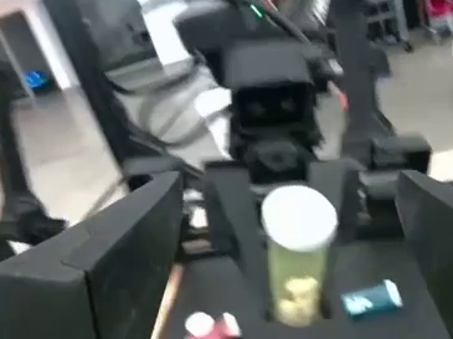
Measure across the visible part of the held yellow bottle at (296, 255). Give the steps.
Actual span: about 2.4 cm
Edge pixels: (268, 258), (329, 252)
Span in the image = sqrt((329 - 268)^2 + (258 - 252)^2) = 61 px
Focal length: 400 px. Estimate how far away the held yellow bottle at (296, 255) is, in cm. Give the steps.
Depth = focal length * actual span / span in the image = 400 * 2.4 / 61 = 15.7 cm
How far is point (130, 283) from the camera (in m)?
0.072
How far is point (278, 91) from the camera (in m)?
0.230
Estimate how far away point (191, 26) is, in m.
0.273
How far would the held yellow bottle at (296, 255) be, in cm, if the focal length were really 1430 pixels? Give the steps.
Depth = focal length * actual span / span in the image = 1430 * 2.4 / 61 = 56.3 cm
